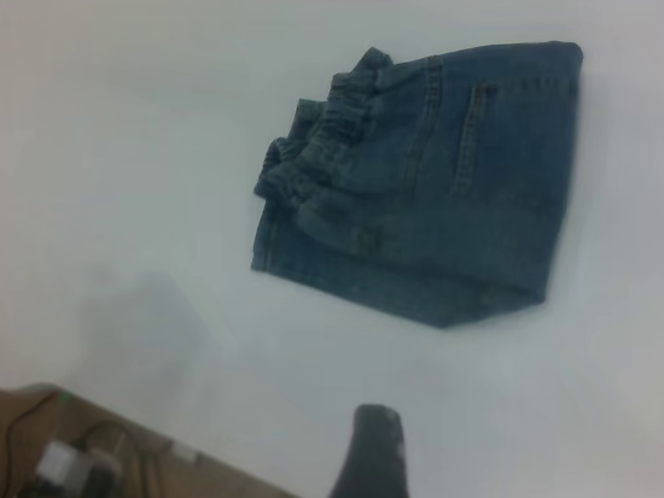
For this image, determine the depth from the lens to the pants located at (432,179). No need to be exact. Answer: About 63 cm
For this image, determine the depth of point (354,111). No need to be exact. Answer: About 67 cm
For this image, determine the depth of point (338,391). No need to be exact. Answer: About 61 cm
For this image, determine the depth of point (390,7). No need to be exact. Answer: About 79 cm
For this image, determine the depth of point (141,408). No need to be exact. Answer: About 66 cm
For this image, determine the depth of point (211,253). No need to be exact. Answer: About 71 cm
